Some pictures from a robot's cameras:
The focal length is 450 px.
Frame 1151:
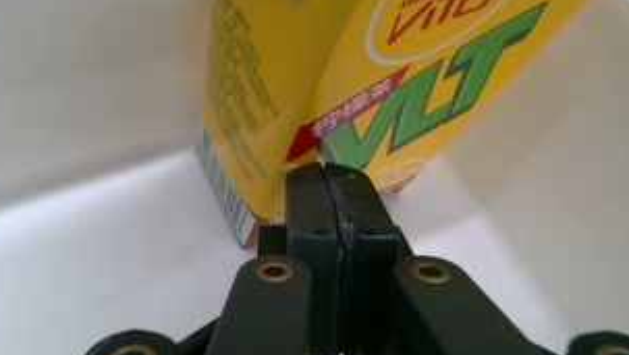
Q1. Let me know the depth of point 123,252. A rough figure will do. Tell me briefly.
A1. Estimated at 0.13 metres.

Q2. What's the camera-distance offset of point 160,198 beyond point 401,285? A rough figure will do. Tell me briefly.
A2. By about 0.07 metres.

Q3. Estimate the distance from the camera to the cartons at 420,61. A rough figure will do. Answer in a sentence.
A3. I'd estimate 0.09 metres.

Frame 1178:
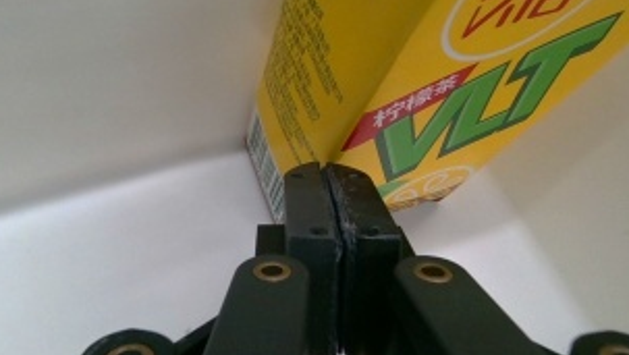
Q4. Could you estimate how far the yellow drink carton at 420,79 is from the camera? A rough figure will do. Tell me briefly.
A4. Looks like 0.09 metres.

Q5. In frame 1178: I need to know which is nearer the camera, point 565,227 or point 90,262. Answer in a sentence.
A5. It looks like point 90,262 is nearer.

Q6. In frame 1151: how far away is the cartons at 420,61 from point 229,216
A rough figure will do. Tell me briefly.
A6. About 0.08 metres.

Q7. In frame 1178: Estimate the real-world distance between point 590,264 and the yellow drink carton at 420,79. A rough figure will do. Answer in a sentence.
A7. I'd say 0.10 metres.

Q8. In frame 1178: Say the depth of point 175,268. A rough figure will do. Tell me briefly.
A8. 0.13 metres, roughly.

